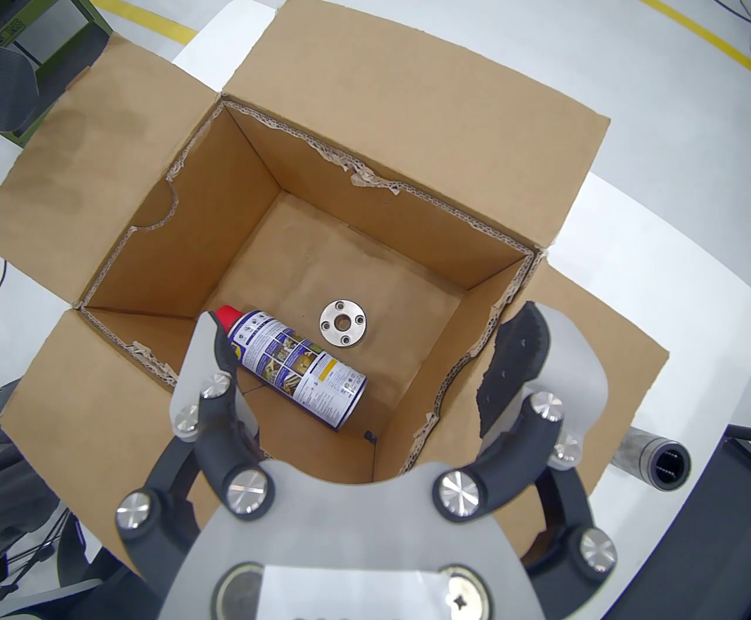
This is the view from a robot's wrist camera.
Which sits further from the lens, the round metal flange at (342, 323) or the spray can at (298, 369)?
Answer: The round metal flange
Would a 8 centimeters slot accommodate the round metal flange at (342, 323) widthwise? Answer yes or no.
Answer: Yes
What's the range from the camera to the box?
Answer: 22.1 centimeters
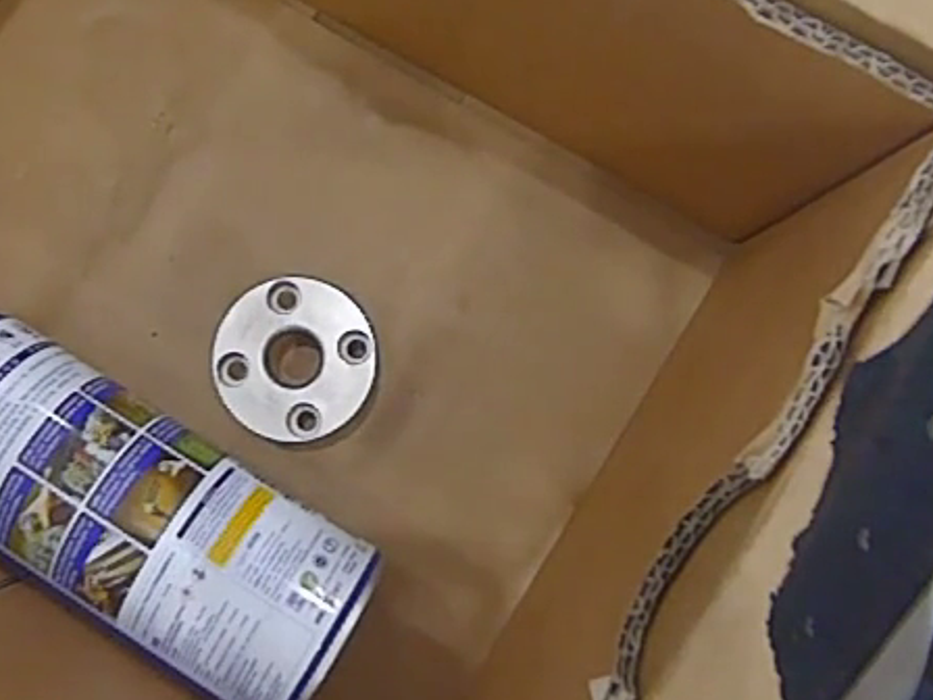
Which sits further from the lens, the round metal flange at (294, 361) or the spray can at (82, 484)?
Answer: The round metal flange
